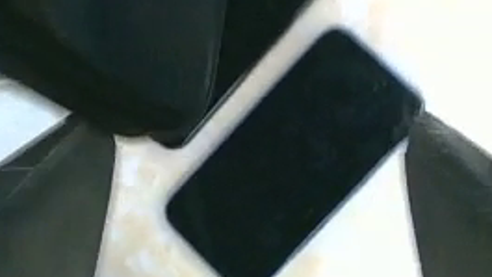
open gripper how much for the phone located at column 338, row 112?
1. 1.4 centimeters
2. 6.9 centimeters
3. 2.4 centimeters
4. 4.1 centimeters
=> 2
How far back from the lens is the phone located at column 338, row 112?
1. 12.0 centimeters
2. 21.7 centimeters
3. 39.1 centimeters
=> 3
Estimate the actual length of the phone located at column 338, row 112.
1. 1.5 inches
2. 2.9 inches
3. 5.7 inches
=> 3
